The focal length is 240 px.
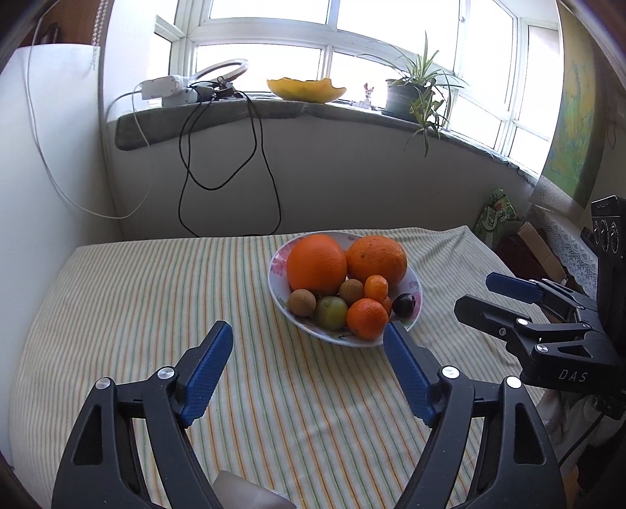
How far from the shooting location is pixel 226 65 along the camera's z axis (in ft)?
2.193

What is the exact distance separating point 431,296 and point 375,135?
40.0 cm

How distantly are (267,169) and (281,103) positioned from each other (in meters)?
0.152

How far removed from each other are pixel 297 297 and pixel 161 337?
15.2 cm

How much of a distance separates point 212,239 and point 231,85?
1.695ft

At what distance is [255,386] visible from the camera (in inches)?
7.41

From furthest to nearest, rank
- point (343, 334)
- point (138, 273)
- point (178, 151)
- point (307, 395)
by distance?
point (178, 151)
point (138, 273)
point (343, 334)
point (307, 395)

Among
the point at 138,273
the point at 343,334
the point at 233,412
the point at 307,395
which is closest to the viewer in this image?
the point at 233,412

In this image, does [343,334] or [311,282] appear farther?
[311,282]

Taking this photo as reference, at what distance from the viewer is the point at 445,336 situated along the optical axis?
0.244 meters

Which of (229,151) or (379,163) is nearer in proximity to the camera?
(229,151)

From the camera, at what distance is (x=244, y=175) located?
0.496 metres

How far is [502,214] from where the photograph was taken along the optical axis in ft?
2.073

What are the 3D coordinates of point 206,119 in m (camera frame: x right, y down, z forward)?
(-0.206, -0.284, 0.394)

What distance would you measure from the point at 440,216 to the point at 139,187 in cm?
87.1

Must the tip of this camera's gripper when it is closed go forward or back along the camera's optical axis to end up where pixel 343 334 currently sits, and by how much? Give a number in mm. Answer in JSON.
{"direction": "forward", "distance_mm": 81}

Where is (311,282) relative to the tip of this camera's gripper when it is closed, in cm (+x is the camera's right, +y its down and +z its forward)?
(0.3, -1.4, 10.3)

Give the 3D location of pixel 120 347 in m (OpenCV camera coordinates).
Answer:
(-0.199, 0.093, 0.184)

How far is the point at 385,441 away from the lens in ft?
0.497

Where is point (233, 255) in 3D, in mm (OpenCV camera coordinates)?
(-103, -6, 320)

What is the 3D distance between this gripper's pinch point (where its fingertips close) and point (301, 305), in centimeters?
8.7

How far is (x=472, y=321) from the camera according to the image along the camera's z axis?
4.76 inches

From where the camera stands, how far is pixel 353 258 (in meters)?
0.259

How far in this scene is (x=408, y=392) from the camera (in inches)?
2.99

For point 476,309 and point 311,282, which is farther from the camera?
point 311,282

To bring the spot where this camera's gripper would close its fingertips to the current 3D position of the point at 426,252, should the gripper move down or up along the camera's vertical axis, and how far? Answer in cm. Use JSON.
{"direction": "up", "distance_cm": 4.8}

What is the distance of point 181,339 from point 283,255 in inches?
6.01
